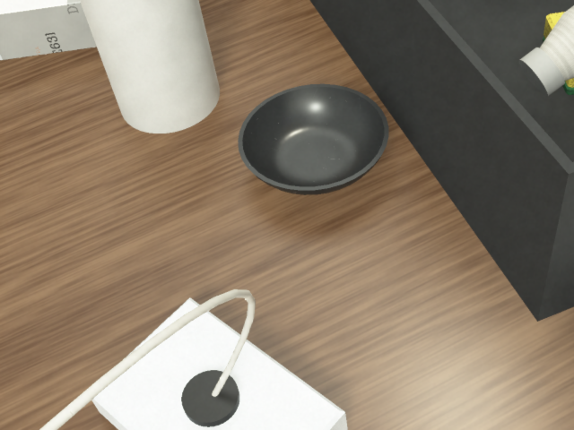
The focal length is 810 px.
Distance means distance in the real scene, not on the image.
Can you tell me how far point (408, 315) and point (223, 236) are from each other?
130 millimetres

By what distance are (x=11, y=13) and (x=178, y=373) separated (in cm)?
35.4

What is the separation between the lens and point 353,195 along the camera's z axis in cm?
52.6

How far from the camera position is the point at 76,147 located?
1.928ft

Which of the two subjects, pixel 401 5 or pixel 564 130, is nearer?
pixel 401 5

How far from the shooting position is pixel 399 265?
0.486 metres

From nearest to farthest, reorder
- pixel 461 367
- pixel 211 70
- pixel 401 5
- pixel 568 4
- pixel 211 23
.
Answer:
1. pixel 461 367
2. pixel 401 5
3. pixel 211 70
4. pixel 568 4
5. pixel 211 23

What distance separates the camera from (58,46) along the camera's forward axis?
0.659m

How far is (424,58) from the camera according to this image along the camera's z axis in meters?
0.474

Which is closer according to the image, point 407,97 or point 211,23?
point 407,97

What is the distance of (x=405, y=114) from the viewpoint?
0.540 metres

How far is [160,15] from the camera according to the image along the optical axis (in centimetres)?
51.4

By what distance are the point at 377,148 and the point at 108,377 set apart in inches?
12.64

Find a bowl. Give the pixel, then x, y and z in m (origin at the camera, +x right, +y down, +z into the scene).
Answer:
(313, 139), at (0.018, -0.052, 0.558)

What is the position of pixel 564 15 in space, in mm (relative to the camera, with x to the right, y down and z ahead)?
(176, -127, 517)

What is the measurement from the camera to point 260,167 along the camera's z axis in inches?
21.08

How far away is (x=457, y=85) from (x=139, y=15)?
20.5 cm

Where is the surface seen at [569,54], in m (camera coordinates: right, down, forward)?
(0.176, -0.101, 0.509)
